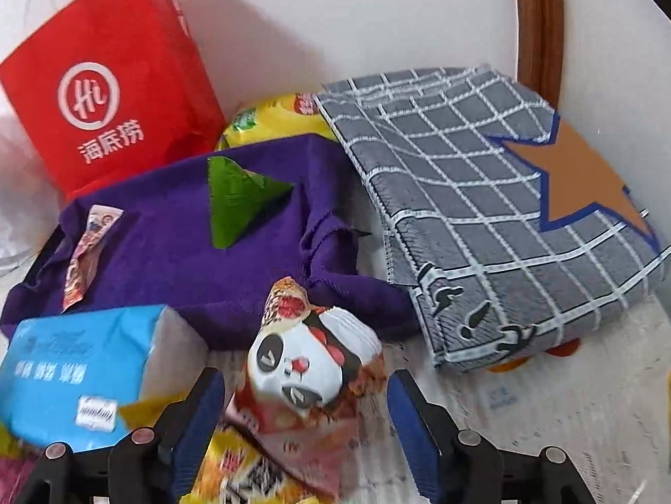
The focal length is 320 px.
<question>Is the breadth of the panda packet at (312, 359) smaller than 20mm?
a) No
b) Yes</question>
<answer>a</answer>
<question>What is the Euclidean distance between the panda packet at (312, 359) and the yellow packet at (241, 499)?
a) 67mm
b) 138mm</question>
<answer>a</answer>
<question>How far does the camera sit from the yellow snack bag at (287, 116)?
a) 315mm
b) 177mm</question>
<answer>a</answer>
